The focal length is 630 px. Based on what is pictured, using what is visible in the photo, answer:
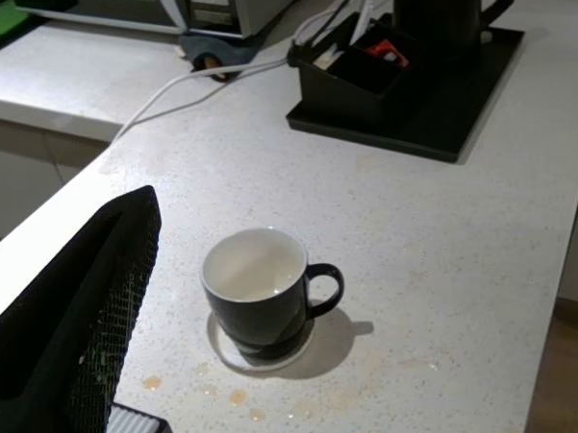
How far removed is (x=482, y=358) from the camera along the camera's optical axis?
0.54 m

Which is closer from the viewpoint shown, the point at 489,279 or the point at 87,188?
the point at 489,279

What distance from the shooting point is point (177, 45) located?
1.08m

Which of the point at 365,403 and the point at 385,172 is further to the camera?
the point at 385,172

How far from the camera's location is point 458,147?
766 millimetres

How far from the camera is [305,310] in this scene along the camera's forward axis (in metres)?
0.55

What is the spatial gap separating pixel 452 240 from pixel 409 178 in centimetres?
11.8

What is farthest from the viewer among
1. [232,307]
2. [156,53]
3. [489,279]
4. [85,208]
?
[156,53]

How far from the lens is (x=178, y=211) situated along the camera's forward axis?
0.75 m

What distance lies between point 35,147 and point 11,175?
137 millimetres

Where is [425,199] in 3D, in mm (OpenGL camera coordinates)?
(158, 20, -718)

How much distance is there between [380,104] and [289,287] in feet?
1.11

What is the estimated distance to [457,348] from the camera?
1.825ft

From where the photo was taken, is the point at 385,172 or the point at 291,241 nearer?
the point at 291,241

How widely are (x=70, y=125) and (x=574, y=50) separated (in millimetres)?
778

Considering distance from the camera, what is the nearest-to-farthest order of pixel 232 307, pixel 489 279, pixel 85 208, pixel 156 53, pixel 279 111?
pixel 232 307
pixel 489 279
pixel 85 208
pixel 279 111
pixel 156 53

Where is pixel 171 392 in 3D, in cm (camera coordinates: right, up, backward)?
(-10.3, -15.6, -55.6)

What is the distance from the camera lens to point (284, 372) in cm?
56.1

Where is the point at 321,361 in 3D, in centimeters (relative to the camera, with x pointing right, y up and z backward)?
(3.0, -13.2, -56.3)

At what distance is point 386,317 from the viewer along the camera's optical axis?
1.948 feet

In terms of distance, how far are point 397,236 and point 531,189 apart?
177 millimetres

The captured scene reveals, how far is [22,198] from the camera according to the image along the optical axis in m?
1.22

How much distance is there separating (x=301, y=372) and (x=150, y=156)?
39.9 centimetres
